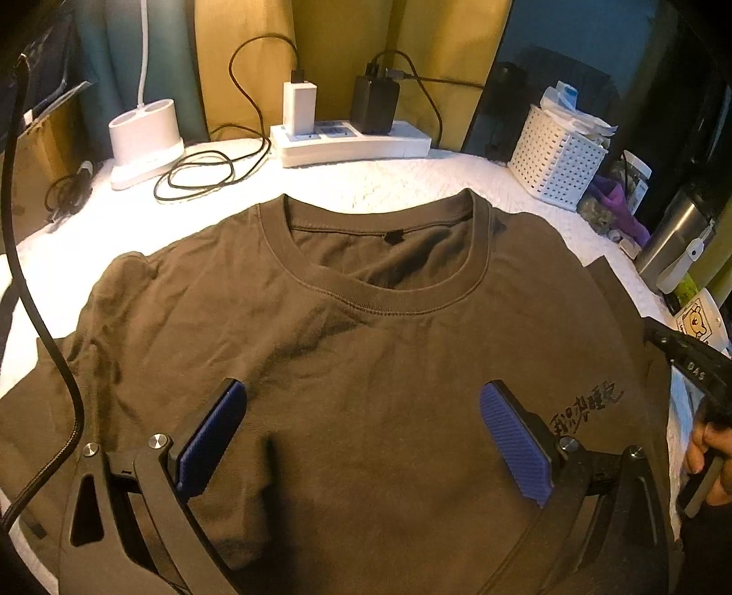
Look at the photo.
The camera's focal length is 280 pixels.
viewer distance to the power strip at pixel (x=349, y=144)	0.27m
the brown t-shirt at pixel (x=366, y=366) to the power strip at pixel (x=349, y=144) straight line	0.24m
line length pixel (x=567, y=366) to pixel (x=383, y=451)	0.14m
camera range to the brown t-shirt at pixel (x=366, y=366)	0.15m
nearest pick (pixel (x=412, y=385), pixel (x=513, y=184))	Pixel (x=412, y=385)
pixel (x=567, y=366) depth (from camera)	0.16m
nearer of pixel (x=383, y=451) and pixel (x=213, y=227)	Pixel (x=383, y=451)
